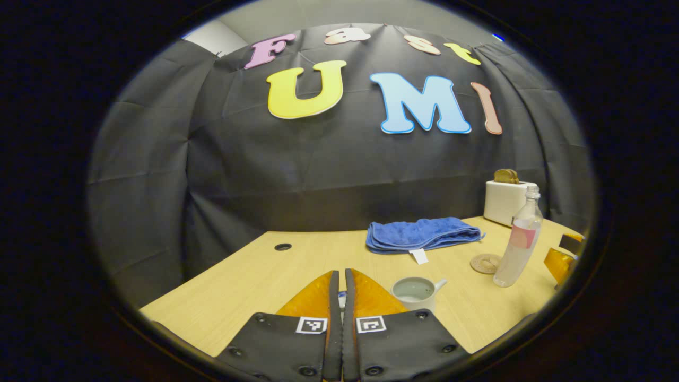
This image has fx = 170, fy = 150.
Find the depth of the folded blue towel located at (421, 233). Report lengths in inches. I'd say 18.0 in.
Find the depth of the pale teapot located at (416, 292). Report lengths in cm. About 19.8 cm from the camera.
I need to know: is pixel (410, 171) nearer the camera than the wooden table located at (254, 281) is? nope
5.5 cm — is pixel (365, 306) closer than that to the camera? nope
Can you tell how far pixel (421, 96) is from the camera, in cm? That's 51.9 cm.
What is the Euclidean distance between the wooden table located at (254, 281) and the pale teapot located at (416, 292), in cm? It comes to 33.3 cm.
